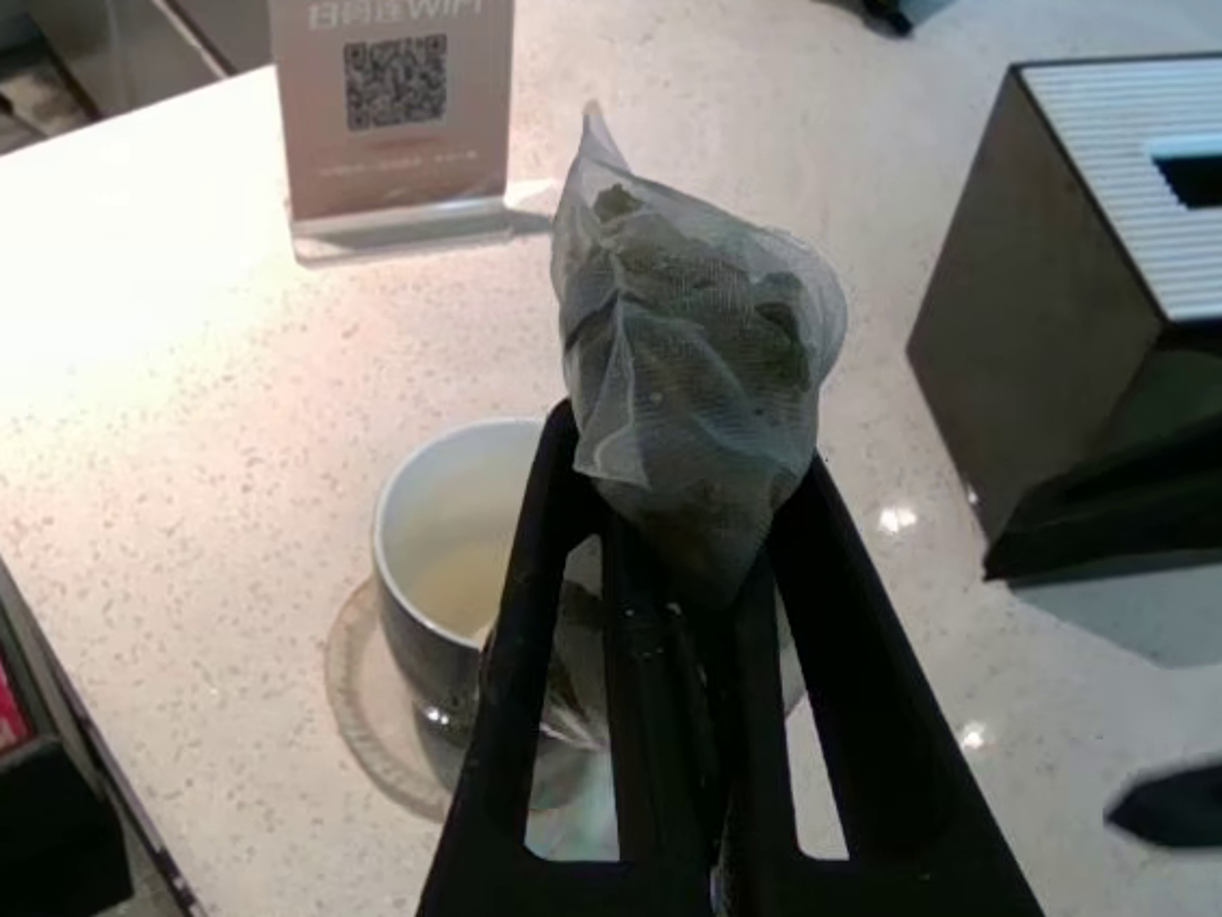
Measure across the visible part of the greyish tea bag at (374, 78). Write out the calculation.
Actual size ≈ 9.7 cm
Opposite edges: (281, 86), (510, 67)
Size in the image = sqrt((510 - 281)^2 + (86 - 67)^2) = 230 px
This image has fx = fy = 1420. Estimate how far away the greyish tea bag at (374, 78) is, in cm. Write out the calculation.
Distance from the camera = focal length * actual size / size in the image = 1420 * 9.7 / 230 = 59.9 cm
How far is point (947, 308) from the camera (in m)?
0.57
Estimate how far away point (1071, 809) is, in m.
0.50
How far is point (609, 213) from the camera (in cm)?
11.5
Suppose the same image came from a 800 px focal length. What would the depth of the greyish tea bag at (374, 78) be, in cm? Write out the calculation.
Distance from the camera = focal length * actual size / size in the image = 800 * 9.7 / 230 = 33.7 cm
